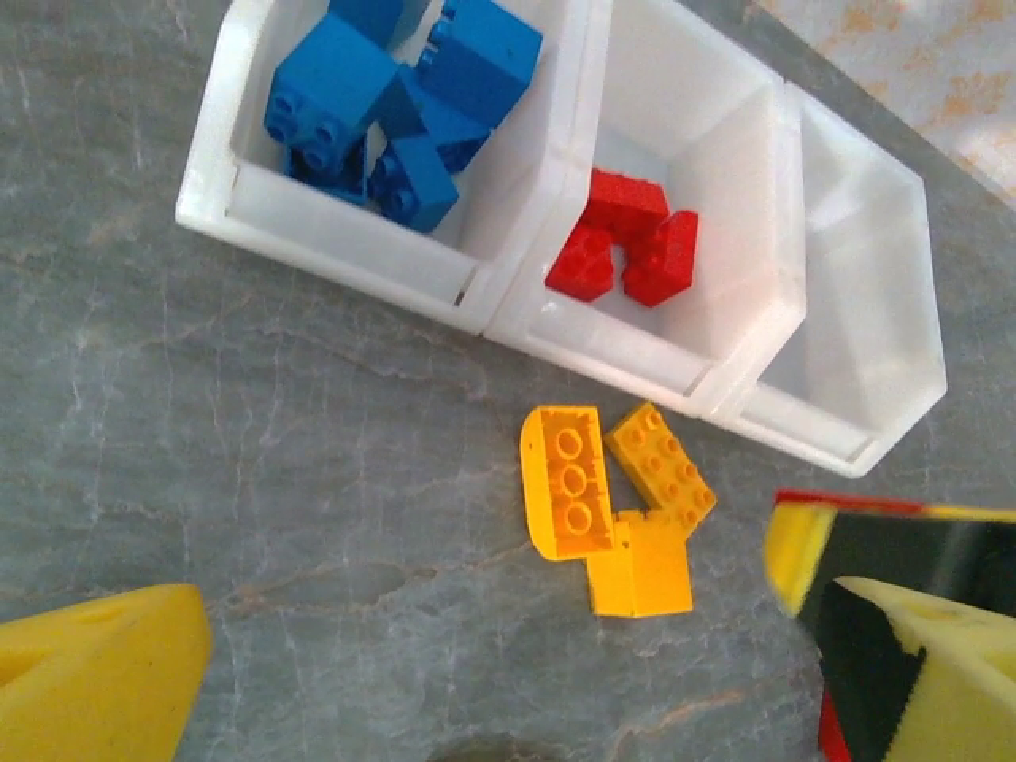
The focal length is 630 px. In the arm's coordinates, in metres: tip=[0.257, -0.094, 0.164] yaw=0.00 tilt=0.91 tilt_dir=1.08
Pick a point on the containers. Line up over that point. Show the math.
Containers: at (342, 238)
Going straight down, the gripper lands at: (290, 599)
Gap right in the picture ≈ -0.001 m
Gap up in the picture ≈ 0.125 m
Picture right, in the arm's axes = (cos(yaw), sin(yaw)) = (cos(0.00), sin(0.00)) = (1.000, 0.000)
Picture up, in the arm's axes = (-sin(yaw), cos(yaw)) = (0.000, 1.000)
Move = gap right * picture right + gap up * picture up = -0.001 * (1.000, 0.000) + 0.125 * (0.000, 1.000) = (-0.001, 0.125) m
Target = tip + move = (0.257, -0.094) + (-0.001, 0.125) = (0.256, 0.031) m
Length of the move = sqrt((-0.001)^2 + 0.125^2) = 0.125 m
Already lined up (within 0.02 m)? 0.125 >= 0.02, so no
